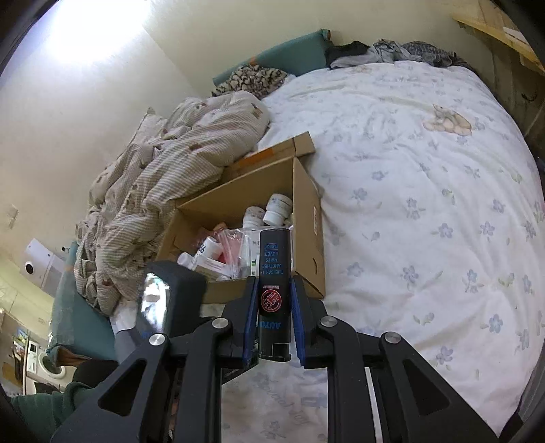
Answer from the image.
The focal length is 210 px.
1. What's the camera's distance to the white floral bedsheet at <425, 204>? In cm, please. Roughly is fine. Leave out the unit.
24
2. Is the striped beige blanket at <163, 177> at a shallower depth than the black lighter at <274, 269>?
nope
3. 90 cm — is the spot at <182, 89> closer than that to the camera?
nope
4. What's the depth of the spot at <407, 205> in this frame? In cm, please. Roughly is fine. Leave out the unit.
25
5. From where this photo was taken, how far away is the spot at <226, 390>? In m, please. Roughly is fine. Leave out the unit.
0.22
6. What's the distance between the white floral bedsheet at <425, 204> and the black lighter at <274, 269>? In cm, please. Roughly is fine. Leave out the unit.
24
